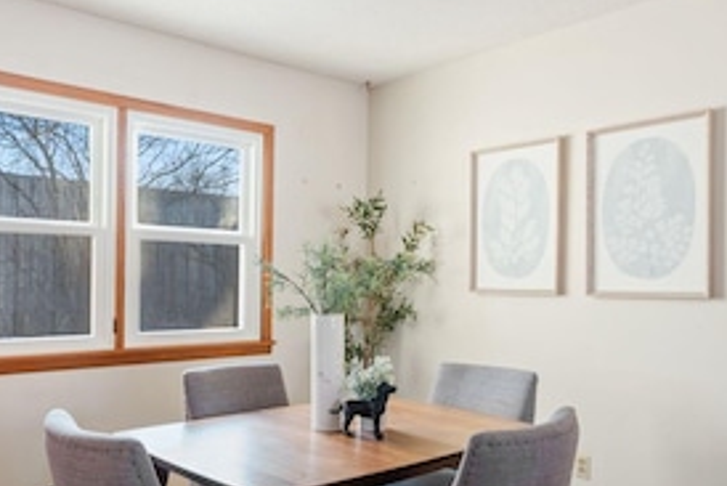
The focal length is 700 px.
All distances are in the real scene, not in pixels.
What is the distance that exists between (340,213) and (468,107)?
932 mm

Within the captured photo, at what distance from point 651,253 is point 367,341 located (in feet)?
5.35

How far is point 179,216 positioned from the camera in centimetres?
345

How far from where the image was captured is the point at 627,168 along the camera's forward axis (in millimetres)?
3185

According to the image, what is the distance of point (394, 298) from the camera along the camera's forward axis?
13.2ft

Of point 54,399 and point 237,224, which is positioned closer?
point 54,399

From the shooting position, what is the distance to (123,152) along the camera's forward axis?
3172 millimetres

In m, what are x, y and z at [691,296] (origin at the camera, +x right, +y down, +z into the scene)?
(1.30, 0.23, 2.97)

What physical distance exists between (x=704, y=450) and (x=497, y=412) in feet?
2.96

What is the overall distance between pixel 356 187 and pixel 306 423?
214 cm

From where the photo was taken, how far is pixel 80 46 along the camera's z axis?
9.99 feet

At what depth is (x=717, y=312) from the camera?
2.92m

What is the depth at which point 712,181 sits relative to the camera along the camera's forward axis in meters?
2.95

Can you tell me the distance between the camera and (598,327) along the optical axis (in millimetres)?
3271

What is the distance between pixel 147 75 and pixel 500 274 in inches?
78.6

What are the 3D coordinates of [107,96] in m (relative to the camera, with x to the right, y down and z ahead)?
(-1.19, -0.66, 3.12)

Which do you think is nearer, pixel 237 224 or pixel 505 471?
pixel 505 471

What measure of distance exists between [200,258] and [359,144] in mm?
1300

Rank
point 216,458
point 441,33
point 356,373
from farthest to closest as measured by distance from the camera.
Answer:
point 441,33, point 356,373, point 216,458

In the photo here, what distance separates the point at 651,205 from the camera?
3103 millimetres

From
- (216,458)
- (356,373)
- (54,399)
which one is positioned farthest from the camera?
(54,399)

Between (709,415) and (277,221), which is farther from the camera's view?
(277,221)

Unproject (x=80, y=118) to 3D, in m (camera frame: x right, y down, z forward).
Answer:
(-1.30, -0.56, 3.08)
